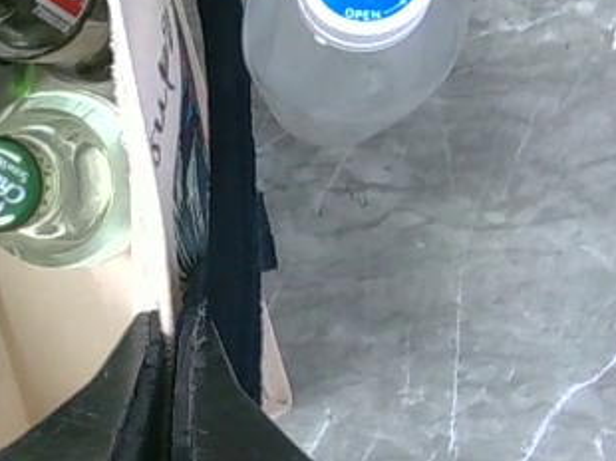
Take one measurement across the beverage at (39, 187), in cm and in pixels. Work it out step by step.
Real size: about 6.0 cm
Opposite edges: (34, 94), (45, 265)
Size in the image = sqrt((45 - 34)^2 + (265 - 94)^2) = 171 px
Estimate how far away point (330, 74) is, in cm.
19.2
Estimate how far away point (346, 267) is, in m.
0.37
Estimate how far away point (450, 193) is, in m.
0.36
